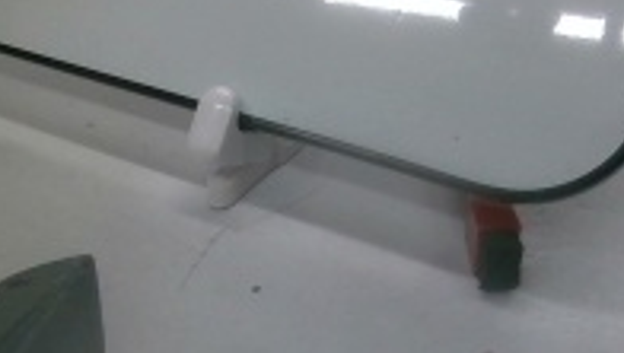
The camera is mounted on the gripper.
> How far back from the lens is point 221,173, in cm? Just the number.
20.8
> Taking 5 centimeters as the threshold, is point 52,351 beyond it from the camera?
yes
> Work out how far point 135,182 is from the camera's viewpoint. I need it in cm. Just the number.
22.4
> closer to camera: point 192,338 or point 192,4?
point 192,338
> Camera distance of point 425,192, in cm? Just the number.
21.1
> For this image, is point 510,119 less than 10 centimeters away from the camera?
no
> What is the Euclidean distance between point 52,351 and point 135,182, in cm? Just the number.
14.9
